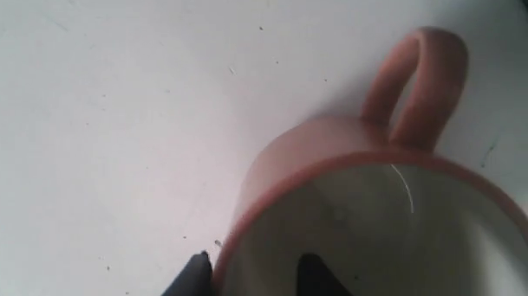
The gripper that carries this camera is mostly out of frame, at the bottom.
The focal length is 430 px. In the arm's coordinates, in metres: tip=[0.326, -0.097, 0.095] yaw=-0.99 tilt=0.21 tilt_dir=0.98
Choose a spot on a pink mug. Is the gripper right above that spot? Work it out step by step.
Pink mug: pixel (422, 239)
Spot straight below the gripper: (264, 228)
Offset right in the image ~ 0.061 m
Offset up in the image ~ -0.002 m
Image right, in the arm's axes = (cos(yaw), sin(yaw)) = (cos(-0.99), sin(-0.99)) = (0.549, -0.836)
Image up, in the arm's axes = (-sin(yaw), cos(yaw)) = (0.836, 0.549)
Move = offset right * image right + offset up * image up = 0.061 * (0.549, -0.836) + (-0.002) * (0.836, 0.549) = (0.032, -0.052) m
Target = tip + move = (0.326, -0.097) + (0.032, -0.052) = (0.358, -0.149) m
Distance to move = sqrt(0.032**2 + (-0.052)**2) = 0.061 m
Lined up (within 0.02 m)? 0.061 >= 0.02, so no
